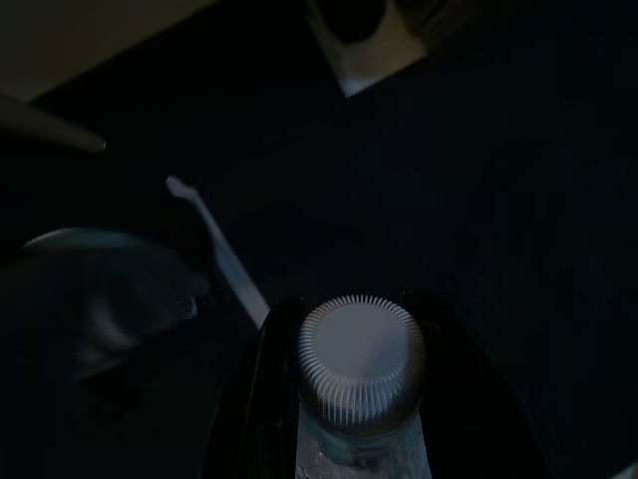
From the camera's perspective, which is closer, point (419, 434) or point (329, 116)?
point (419, 434)

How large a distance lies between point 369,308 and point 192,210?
1.766ft

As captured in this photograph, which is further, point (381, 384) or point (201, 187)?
point (201, 187)

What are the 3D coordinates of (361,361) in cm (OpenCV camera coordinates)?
(0.8, 2.5, 8.0)

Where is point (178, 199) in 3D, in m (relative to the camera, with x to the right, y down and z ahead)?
(-0.205, -0.050, 0.585)

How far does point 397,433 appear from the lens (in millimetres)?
80

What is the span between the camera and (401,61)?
0.620 meters

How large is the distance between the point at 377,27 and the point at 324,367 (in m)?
0.629

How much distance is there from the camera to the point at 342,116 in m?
0.615

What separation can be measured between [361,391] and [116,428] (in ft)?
2.125

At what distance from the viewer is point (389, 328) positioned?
8.6 cm

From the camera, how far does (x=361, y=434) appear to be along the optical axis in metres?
0.078

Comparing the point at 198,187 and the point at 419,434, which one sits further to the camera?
the point at 198,187

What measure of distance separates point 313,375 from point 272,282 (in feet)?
1.801

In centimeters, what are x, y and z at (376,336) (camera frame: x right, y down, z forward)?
(1.2, 2.1, 8.4)

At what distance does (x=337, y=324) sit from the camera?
0.089m

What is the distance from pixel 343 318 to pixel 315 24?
23.52 inches

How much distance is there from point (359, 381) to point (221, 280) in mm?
549

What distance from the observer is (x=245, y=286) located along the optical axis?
0.610 metres

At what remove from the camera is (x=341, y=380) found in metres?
0.078

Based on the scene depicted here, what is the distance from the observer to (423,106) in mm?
639
